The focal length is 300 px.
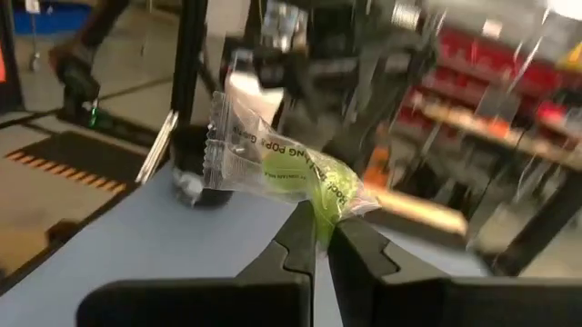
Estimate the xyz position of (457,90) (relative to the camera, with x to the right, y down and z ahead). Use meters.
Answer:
(1.953, -0.892, 3.460)

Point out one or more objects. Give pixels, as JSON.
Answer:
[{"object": "clear-wrapped green candy", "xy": [296, 174]}]

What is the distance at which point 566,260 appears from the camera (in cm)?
267.7

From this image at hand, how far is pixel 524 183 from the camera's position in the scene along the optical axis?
332.4cm

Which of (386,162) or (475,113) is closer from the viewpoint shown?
(386,162)

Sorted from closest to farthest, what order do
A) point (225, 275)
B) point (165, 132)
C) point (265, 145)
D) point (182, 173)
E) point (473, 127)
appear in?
point (265, 145)
point (225, 275)
point (182, 173)
point (165, 132)
point (473, 127)

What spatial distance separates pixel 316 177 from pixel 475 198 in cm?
240.0

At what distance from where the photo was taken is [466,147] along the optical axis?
3325mm

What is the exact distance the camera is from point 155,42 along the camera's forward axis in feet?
14.149

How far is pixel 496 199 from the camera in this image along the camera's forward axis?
6.926 feet

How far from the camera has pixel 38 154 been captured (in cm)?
173.0

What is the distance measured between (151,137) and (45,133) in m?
1.818

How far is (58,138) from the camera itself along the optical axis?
1.918 meters

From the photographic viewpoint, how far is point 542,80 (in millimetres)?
3217

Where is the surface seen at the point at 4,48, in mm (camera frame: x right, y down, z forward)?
(-1764, -713, 1776)

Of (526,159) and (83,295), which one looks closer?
(83,295)

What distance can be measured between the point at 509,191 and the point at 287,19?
10.294ft

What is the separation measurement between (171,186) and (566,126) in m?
4.180
